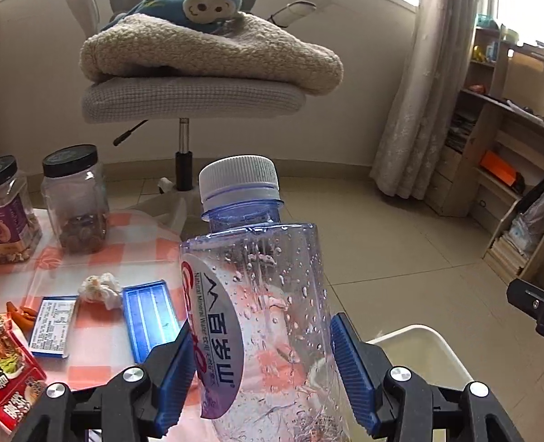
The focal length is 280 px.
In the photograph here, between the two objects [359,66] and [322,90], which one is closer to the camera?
[322,90]

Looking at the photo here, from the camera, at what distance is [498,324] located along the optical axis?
2.321ft

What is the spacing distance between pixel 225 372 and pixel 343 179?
59.46 inches

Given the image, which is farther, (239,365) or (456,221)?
(456,221)

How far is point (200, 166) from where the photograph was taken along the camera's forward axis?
4.241 ft

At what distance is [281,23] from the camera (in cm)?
66.7

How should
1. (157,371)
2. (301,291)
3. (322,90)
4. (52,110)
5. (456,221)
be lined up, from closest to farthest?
(157,371) < (301,291) < (322,90) < (52,110) < (456,221)

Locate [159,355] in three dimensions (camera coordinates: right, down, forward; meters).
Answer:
(-0.039, 0.045, 0.081)

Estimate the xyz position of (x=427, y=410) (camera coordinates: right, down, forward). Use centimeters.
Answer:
(4.2, 4.9, 5.3)

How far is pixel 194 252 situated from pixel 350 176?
1.513 m

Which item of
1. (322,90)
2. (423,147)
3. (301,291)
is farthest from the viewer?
(423,147)

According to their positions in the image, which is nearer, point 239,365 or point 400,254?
point 239,365

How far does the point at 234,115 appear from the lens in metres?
0.517

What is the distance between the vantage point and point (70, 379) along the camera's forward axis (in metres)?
0.209

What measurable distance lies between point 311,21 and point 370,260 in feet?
3.517

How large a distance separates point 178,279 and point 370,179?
1.418m

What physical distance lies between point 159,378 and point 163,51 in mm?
504

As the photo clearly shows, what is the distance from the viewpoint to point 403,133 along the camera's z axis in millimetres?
1167

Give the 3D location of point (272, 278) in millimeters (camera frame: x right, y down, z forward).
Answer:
(0, 20, 94)

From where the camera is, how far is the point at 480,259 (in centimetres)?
106.0

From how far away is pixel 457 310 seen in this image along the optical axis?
0.756m

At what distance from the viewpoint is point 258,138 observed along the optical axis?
130.0 centimetres

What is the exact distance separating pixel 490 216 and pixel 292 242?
1.819 meters
